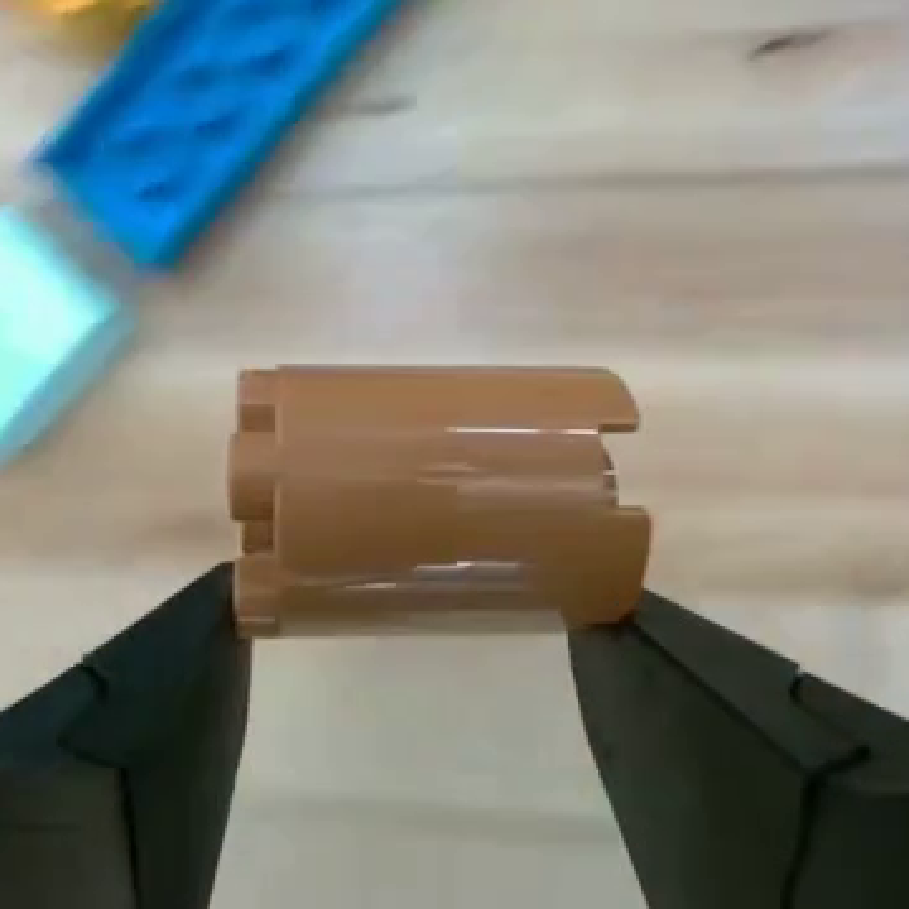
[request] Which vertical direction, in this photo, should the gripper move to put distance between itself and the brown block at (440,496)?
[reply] Down.
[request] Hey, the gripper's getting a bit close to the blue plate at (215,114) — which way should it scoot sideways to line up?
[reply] Left.
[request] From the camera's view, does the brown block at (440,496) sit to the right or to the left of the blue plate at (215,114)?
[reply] Right.
